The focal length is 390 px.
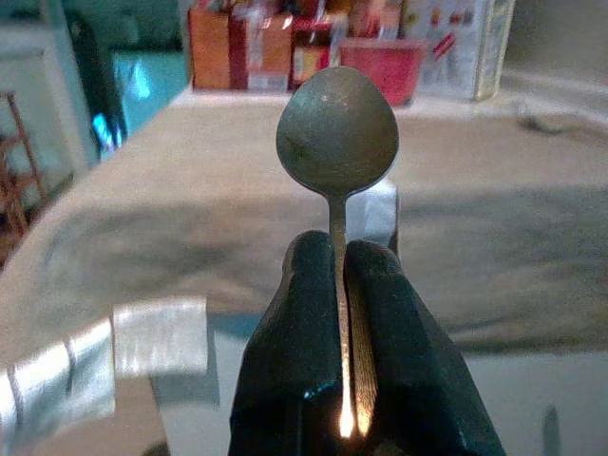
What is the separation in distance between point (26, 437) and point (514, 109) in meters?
0.602

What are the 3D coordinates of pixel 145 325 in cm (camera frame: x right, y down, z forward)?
(-12.2, 7.2, 29.1)

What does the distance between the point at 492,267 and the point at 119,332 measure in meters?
0.299

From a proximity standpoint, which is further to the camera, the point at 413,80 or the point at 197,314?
the point at 413,80

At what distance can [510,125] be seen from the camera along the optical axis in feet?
1.404

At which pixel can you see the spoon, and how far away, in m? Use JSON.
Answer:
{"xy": [337, 133], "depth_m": 0.126}

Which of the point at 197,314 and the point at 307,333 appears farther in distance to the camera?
the point at 197,314

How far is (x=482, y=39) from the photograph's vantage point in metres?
0.557

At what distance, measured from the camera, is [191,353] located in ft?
0.975

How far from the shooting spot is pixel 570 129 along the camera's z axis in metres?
0.418

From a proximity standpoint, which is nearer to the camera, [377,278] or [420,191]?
[377,278]

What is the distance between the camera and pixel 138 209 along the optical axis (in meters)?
0.253

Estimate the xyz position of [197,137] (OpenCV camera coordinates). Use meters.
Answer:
(-0.101, -0.085, 0.351)

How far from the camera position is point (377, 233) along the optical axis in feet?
0.938

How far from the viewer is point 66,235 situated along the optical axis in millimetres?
248

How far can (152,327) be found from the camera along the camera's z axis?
0.292m

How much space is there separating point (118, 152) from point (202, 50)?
1.193ft

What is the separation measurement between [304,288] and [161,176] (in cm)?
22.1
